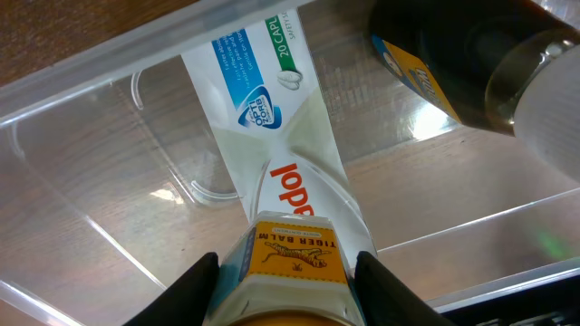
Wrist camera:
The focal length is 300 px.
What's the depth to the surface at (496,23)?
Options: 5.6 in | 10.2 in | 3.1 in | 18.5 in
3.1 in
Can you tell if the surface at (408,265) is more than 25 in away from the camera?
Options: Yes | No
No
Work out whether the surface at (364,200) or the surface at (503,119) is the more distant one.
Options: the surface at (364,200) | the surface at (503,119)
the surface at (364,200)
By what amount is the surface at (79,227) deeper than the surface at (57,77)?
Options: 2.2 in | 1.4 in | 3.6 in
2.2 in
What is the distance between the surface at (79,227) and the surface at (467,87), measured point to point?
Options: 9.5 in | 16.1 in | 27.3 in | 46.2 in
9.5 in
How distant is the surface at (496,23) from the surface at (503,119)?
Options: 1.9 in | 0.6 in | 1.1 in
1.1 in
